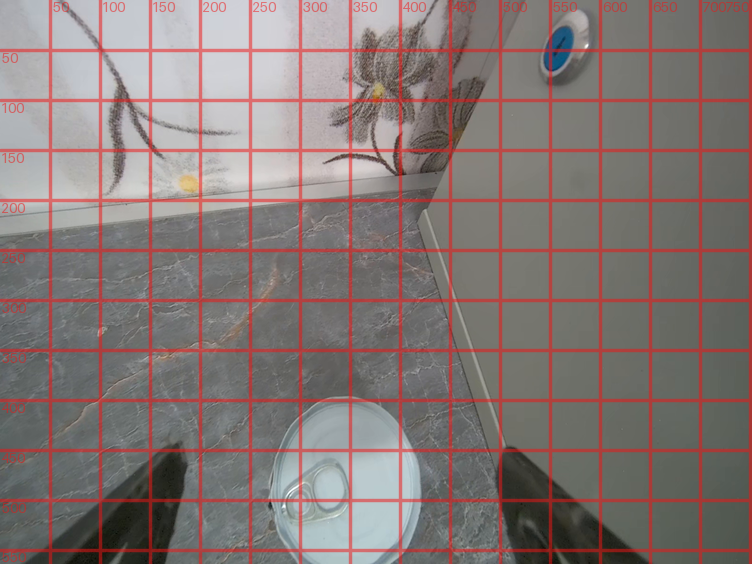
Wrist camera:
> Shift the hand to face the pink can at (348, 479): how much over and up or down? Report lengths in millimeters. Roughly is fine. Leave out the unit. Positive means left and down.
(-6, +66)
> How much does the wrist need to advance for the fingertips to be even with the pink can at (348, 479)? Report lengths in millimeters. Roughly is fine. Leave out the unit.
37
